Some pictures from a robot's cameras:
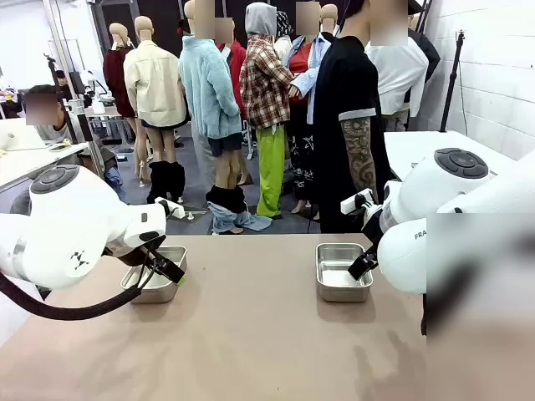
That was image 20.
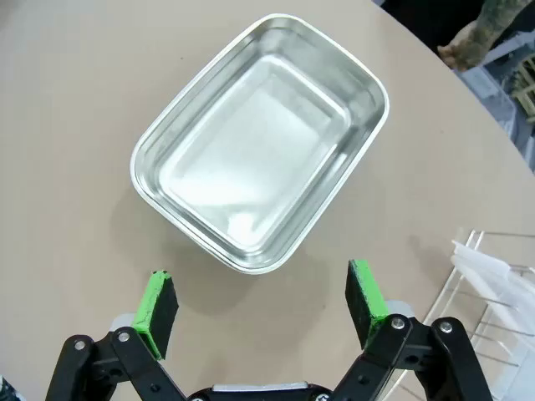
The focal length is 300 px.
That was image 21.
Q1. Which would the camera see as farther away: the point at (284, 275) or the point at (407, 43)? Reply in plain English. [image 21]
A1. That's the point at (407, 43).

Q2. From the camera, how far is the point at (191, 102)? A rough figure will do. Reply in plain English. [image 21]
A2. Looks like 233 mm.

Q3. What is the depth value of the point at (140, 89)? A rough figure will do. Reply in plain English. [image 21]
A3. The point at (140, 89) sits about 247 mm away.

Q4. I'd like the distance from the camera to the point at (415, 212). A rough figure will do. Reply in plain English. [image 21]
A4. 278 mm from the camera.

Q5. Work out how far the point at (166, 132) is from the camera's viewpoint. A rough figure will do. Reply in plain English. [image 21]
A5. That's 227 mm.

